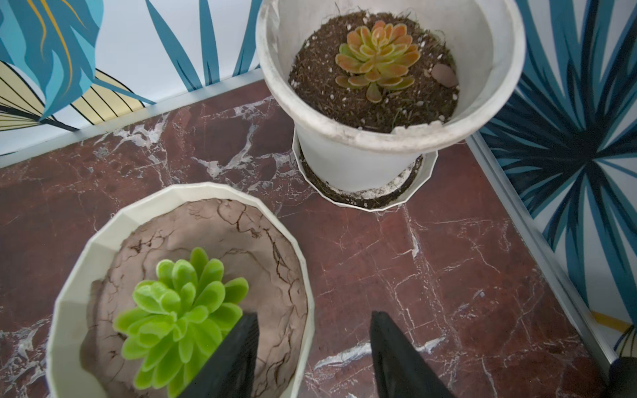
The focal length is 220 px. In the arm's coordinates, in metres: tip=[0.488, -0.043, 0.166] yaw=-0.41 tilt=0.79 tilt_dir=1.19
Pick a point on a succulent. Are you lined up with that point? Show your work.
Succulent: at (186, 312)
Where the gripper would land if lowered straight down: (317, 296)
Gap right in the picture ≈ -0.067 m
Gap up in the picture ≈ 0.000 m
Picture right, in the arm's axes = (cos(yaw), sin(yaw)) = (cos(-0.41), sin(-0.41)) = (0.917, -0.399)
Picture up, in the arm's axes = (-sin(yaw), cos(yaw)) = (0.399, 0.917)
Move = gap right × picture right + gap up × picture up = -0.067 × (0.917, -0.399) + 0.000 × (0.399, 0.917) = (-0.061, 0.027) m
Goal = tip + move = (0.488, -0.043) + (-0.061, 0.027) = (0.427, -0.016) m
Distance to move = √((-0.061)² + 0.027²) = 0.067 m
Lined up (within 0.02 m)? 0.067 ≥ 0.02, so no
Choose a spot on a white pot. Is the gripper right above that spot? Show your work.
White pot: at (469, 27)
Where the gripper would land if lowered straight down: (317, 296)
Gap right in the picture ≈ 0.114 m
Gap up in the picture ≈ 0.182 m
Picture right, in the arm's axes = (cos(yaw), sin(yaw)) = (cos(-0.41), sin(-0.41)) = (0.917, -0.399)
Picture up, in the arm's axes = (-sin(yaw), cos(yaw)) = (0.399, 0.917)
Move = gap right × picture right + gap up × picture up = 0.114 × (0.917, -0.399) + 0.182 × (0.399, 0.917) = (0.177, 0.121) m
Goal = tip + move = (0.488, -0.043) + (0.177, 0.121) = (0.665, 0.078) m
Distance to move = √(0.177² + 0.121²) = 0.214 m
Lined up (within 0.02 m)? 0.214 ≥ 0.02, so no
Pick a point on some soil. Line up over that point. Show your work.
Soil: at (425, 102)
Where the gripper would land if lowered straight down: (317, 296)
Gap right in the picture ≈ 0.084 m
Gap up in the picture ≈ 0.137 m
Picture right, in the arm's axes = (cos(yaw), sin(yaw)) = (cos(-0.41), sin(-0.41)) = (0.917, -0.399)
Picture up, in the arm's axes = (-sin(yaw), cos(yaw)) = (0.399, 0.917)
Move = gap right × picture right + gap up × picture up = 0.084 × (0.917, -0.399) + 0.137 × (0.399, 0.917) = (0.132, 0.092) m
Goal = tip + move = (0.488, -0.043) + (0.132, 0.092) = (0.620, 0.049) m
Distance to move = √(0.132² + 0.092²) = 0.161 m
Already lined up (within 0.02 m)? 0.161 ≥ 0.02, so no
